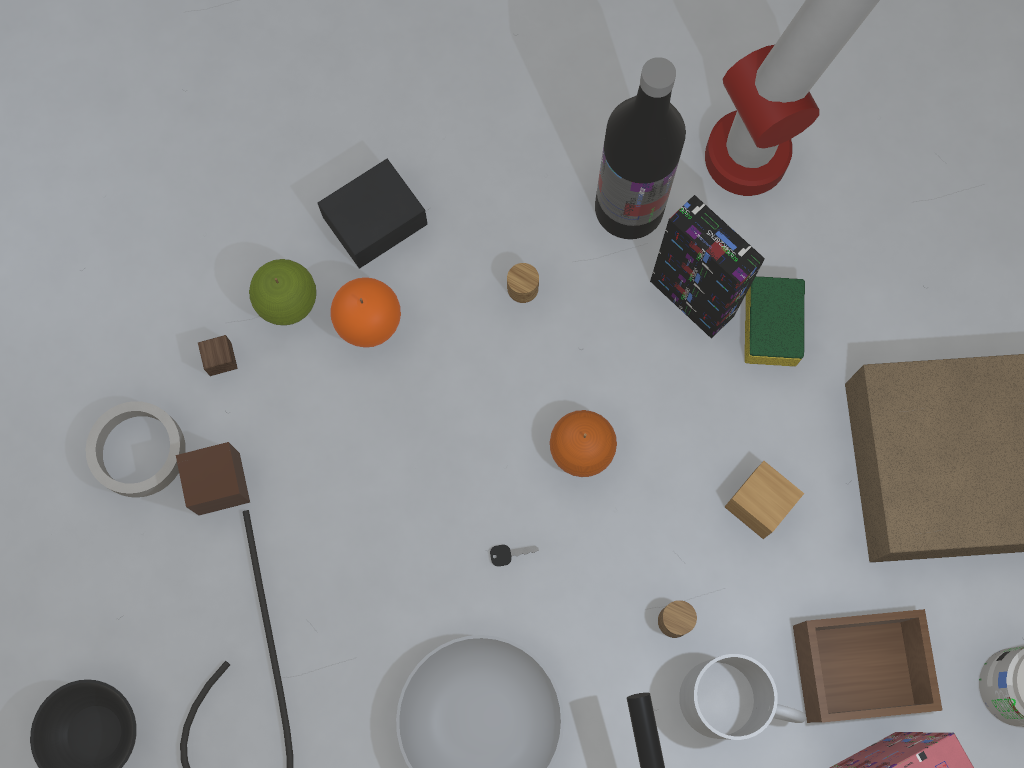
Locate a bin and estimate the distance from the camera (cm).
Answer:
(866, 666), 129.1 cm

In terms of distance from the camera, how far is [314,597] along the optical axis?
51.69 inches

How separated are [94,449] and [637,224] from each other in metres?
0.608

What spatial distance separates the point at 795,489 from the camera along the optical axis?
4.227 ft

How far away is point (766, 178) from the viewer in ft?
4.562

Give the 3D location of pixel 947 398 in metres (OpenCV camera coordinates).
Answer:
(0.431, 0.014, 1.284)

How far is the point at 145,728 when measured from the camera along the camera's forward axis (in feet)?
4.202

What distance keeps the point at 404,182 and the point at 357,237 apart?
0.258ft

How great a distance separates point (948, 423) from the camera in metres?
1.278

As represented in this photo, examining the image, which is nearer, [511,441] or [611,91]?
[511,441]

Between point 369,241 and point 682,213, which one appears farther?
point 369,241

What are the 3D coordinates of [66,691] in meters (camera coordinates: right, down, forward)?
(-0.433, 0.299, 1.261)

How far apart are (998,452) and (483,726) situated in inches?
22.49

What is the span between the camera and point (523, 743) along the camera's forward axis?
127.0cm

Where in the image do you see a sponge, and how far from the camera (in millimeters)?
(775, 321), 1348 millimeters

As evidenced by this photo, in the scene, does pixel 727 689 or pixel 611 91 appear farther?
pixel 611 91

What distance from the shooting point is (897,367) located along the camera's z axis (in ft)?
4.241

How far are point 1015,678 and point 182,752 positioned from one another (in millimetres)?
794

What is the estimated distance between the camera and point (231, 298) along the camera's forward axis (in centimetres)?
139.4
